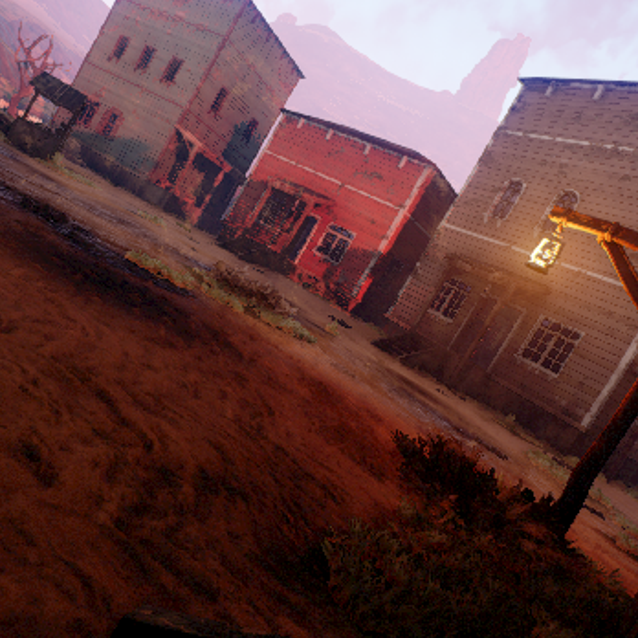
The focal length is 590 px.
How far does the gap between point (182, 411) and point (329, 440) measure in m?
1.78

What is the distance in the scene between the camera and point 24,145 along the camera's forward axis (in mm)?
15939

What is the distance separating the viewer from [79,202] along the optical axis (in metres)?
11.3

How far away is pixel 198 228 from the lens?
2973cm

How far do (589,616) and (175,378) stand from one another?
312cm

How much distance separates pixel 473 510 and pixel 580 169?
18029 millimetres

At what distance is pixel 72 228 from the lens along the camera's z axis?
7.85 metres

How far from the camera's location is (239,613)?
2.11m

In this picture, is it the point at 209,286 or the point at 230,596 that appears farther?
the point at 209,286

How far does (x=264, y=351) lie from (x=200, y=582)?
5.28 metres

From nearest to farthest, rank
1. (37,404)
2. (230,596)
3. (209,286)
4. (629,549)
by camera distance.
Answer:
(230,596)
(37,404)
(629,549)
(209,286)

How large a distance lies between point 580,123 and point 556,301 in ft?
20.7

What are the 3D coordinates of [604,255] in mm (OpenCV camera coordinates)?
(8139, -1975, 18739)

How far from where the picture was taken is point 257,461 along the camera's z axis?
143 inches

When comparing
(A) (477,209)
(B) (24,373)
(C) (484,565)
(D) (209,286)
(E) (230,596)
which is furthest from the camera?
(A) (477,209)

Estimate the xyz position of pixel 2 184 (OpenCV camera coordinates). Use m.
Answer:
(-4.72, -2.01, 7.96)

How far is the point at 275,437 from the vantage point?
432 centimetres

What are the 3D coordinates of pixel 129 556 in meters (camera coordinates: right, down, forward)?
(-0.67, 0.82, 2.04)

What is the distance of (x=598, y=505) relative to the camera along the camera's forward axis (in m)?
12.2

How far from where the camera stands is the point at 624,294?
59.2ft

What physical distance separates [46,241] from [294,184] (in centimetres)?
2002

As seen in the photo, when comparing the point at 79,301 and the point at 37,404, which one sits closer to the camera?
the point at 37,404

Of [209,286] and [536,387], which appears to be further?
[536,387]
